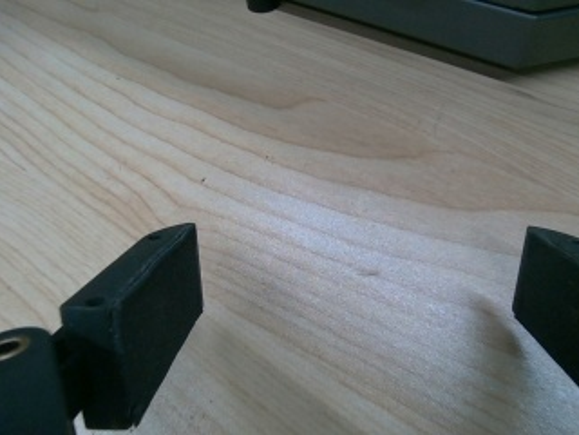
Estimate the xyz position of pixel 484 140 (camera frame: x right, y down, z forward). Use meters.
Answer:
(0.069, -0.027, 0.134)

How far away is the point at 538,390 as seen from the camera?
0.090 m

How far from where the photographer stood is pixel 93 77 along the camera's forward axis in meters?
0.179

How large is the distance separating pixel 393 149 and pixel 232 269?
2.70 inches

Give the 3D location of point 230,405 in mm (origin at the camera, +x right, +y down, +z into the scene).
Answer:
(-14, 47, 99)

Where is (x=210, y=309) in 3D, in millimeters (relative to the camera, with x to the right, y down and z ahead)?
(-22, 26, 113)

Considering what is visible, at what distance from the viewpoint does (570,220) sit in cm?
11.3

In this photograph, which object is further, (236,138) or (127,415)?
(236,138)

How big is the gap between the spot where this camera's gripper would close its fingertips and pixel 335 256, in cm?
0.9

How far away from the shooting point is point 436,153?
5.25 inches

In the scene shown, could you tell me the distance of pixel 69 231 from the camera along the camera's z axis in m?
0.134

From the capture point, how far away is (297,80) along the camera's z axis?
0.162 metres

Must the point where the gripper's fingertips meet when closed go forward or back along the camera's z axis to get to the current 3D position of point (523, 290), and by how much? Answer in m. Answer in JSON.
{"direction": "back", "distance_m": 0.026}

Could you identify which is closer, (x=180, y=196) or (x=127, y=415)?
(x=127, y=415)

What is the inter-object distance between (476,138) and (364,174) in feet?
0.143

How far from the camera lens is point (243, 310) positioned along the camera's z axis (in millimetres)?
112

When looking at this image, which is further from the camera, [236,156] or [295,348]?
[236,156]

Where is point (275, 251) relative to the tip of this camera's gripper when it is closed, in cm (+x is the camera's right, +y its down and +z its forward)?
(-2.2, 0.4, 0.9)

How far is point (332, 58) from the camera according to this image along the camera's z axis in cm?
16.7

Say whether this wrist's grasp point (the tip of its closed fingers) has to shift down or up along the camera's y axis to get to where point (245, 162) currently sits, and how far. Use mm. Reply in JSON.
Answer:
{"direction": "up", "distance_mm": 26}

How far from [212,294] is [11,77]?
0.149 metres

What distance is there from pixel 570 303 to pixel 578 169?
77 mm

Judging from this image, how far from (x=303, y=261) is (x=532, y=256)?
0.061m

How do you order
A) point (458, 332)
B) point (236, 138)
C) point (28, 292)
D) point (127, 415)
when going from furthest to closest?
point (236, 138) → point (28, 292) → point (458, 332) → point (127, 415)

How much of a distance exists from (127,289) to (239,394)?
4.9 cm

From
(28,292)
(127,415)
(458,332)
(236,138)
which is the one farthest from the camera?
(236,138)

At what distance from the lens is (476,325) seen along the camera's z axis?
0.101 m
